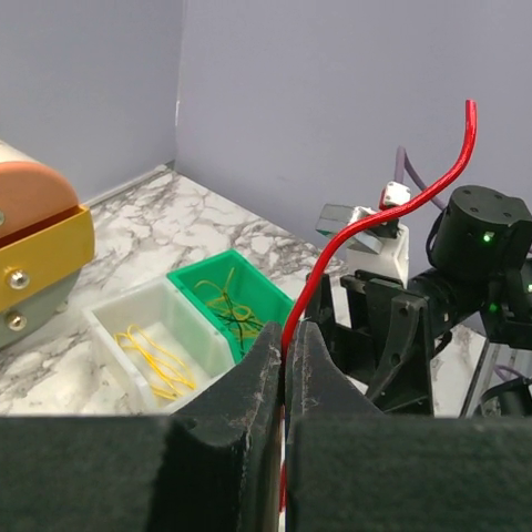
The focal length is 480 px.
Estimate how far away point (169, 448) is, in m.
0.033
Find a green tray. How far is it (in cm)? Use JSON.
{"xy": [254, 293], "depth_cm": 72.1}
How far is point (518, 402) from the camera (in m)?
0.554
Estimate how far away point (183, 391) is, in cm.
61.9
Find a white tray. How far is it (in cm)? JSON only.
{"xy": [153, 307], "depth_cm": 66.7}
